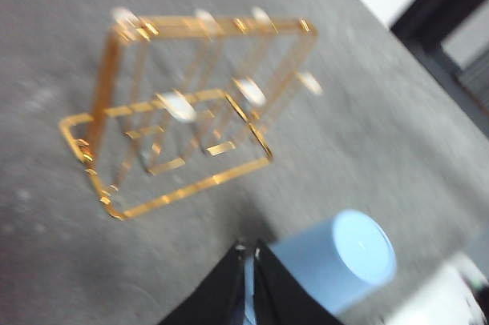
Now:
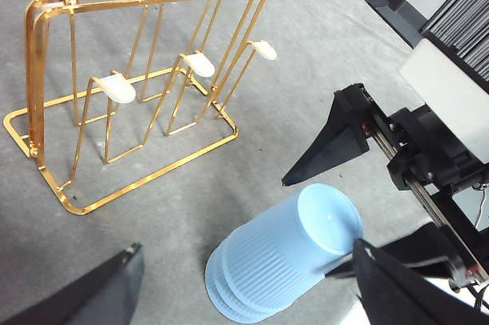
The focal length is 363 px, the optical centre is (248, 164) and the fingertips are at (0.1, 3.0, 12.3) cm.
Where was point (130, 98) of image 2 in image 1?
[189, 116]
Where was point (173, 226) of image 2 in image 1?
[204, 240]
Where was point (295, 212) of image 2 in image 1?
[329, 236]
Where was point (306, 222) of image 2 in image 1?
[341, 248]
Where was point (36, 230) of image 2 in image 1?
[78, 229]
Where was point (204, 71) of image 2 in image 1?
[255, 98]
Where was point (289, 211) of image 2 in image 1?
[322, 235]
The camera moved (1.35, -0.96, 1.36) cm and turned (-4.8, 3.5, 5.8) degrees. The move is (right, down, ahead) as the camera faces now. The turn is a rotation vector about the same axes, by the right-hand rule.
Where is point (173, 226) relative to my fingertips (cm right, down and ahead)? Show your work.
Same point in image 1: (204, 240)
Lens distortion: small
Without the rotation = (204, 240) rotated by (4.8, -3.5, -5.8) degrees = (188, 214)
Disparity in x = 188 - 173 = 15 px
Pixels from centre = 188 - 248 = -60 px
Depth = (focal length * move right - pixels from centre * move ahead) / disparity = (363 * 1.35 - (-60) * 1.36) / 15 = (490.05 - (-81.6)) / 15 = 571.65 / 15 = 38.1 cm
Right of the camera = (x - centre x) * depth / focal length = (173 - 248) * 38.1 / 363 = -7.9 cm
Down from the camera = (y - centre y) * depth / focal length = (226 - 164) * 38.1 / 363 = 6.5 cm
From the fingertips = (right, down, depth) - fingertips = (-7.9, 6.5, 38.1) - (0.1, 3.0, 12.3) = (-8.0, 3.5, 25.8) cm
If I closed now, would that point be between the fingertips? no
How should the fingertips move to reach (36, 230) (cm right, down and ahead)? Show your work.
Same point in image 1: (78, 229)
Lens distortion: small
Without the rotation = (78, 229) rotated by (4.8, -3.5, -5.8) degrees = (59, 218)
Disparity in x = 59 - 36 = 23 px
Pixels from centre = 59 - 248 = -189 px
Depth = (focal length * move right - pixels from centre * move ahead) / disparity = (363 * 1.35 - (-189) * 1.36) / 23 = (490.05 - (-257.04)) / 23 = 747.09 / 23 = 32.5 cm
Right of the camera = (x - centre x) * depth / focal length = (36 - 248) * 32.5 / 363 = -19.0 cm
Down from the camera = (y - centre y) * depth / focal length = (230 - 164) * 32.5 / 363 = 5.9 cm
From the fingertips = (right, down, depth) - fingertips = (-19.0, 5.9, 32.5) - (0.1, 3.0, 12.3) = (-19.1, 2.9, 20.2) cm
If I closed now, would that point be between the fingertips? no
